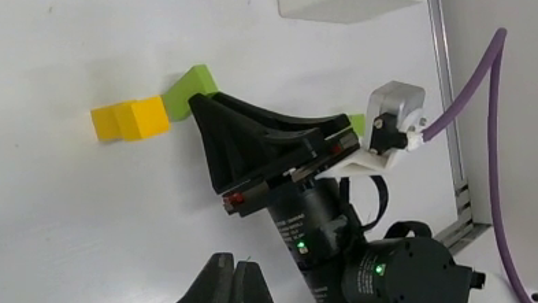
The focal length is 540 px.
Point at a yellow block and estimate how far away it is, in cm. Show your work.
Pixel: (129, 121)
Edge pixels: (127, 101), (133, 139)
Size in the image = sqrt((133 - 127)^2 + (139 - 101)^2) = 38 px
Actual size ≈ 2.6 cm
Distance from the camera = focal length * actual size / size in the image = 540 * 2.6 / 38 = 36.9 cm
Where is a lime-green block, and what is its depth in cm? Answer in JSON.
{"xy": [196, 81], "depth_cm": 42.2}
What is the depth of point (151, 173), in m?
0.454
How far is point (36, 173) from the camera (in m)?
0.389
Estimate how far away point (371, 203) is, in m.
0.668
